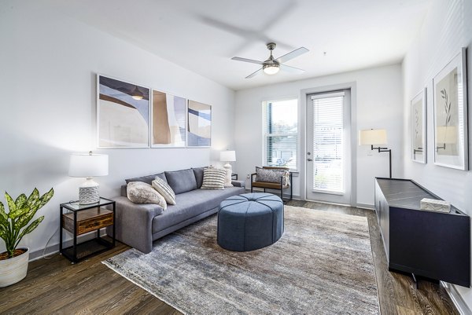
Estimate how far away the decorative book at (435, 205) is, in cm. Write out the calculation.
Opposite edges: (419, 203), (450, 207)
Physical size ≈ 25.6 cm
Size in pixels = sqrt((450 - 419)^2 + (207 - 203)^2) = 31 px
Focal length ≈ 210 px
Distance = focal length * physical size / size in pixels = 210 * 25.6 / 31 = 173.4 cm
